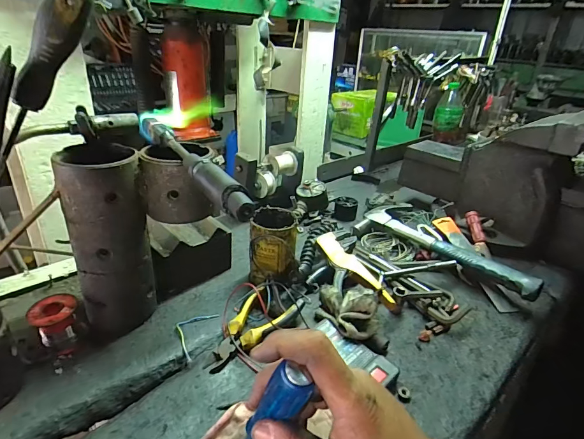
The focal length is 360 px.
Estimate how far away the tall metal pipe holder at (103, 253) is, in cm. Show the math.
Edges: (86, 142), (118, 337)
Actual span across the view ≈ 25.1 cm
Apparent span = sqrt((118 - 86)^2 + (337 - 142)^2) = 198 px
Distance from the camera = focal length * actual span / apparent span = 360 * 25.1 / 198 = 45.6 cm
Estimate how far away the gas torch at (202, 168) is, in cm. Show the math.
Edges: (139, 118), (252, 216)
Actual span across the view ≈ 16.5 cm
Apparent span = sqrt((252 - 139)^2 + (216 - 118)^2) = 150 px
Distance from the camera = focal length * actual span / apparent span = 360 * 16.5 / 150 = 39.6 cm
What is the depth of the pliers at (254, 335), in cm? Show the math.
Edges: (269, 287), (208, 370)
Actual span across the view ≈ 14.0 cm
Apparent span = sqrt((269 - 208)^2 + (370 - 287)^2) = 103 px
Distance from the camera = focal length * actual span / apparent span = 360 * 14.0 / 103 = 48.9 cm
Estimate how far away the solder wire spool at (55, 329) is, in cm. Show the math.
Edges: (58, 293), (58, 357)
Actual span across the view ≈ 7.8 cm
Apparent span = 357 - 293 = 64 px
Distance from the camera = focal length * actual span / apparent span = 360 * 7.8 / 64 = 43.9 cm
